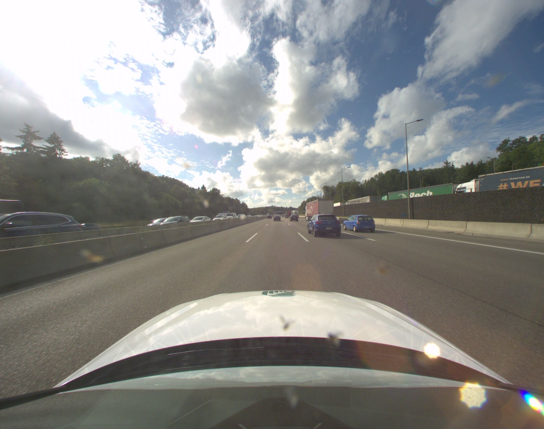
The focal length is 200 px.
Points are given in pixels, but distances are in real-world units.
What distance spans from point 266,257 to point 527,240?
42.6ft

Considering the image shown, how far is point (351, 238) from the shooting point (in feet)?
39.9

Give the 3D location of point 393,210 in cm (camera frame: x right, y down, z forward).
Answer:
(1713, -36, 2972)

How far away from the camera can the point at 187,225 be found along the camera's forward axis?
16.8m

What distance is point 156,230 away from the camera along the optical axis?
11.9 meters

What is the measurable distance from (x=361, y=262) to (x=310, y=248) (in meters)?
2.89

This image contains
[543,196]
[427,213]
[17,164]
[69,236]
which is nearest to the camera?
[69,236]

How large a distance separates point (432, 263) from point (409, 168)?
23.9 metres

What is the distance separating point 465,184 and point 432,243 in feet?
59.4

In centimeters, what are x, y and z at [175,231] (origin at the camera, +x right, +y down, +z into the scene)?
(-613, 111, 1238)

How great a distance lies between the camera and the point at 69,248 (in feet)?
20.1

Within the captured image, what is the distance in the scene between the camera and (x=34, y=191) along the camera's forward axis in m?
39.4

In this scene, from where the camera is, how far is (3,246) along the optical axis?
221 inches

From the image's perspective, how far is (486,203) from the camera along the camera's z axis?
16901 mm

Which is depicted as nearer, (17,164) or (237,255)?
(237,255)

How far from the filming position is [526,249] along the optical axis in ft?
25.6

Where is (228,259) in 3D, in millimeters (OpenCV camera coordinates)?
(-1649, 1587, 7032)

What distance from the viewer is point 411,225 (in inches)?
777

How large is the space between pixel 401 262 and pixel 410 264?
22cm

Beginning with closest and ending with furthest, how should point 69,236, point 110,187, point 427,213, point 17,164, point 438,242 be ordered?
point 69,236 < point 438,242 < point 427,213 < point 17,164 < point 110,187

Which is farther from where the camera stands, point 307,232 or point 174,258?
point 307,232

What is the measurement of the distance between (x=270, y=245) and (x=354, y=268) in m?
5.22

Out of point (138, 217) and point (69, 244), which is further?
point (138, 217)
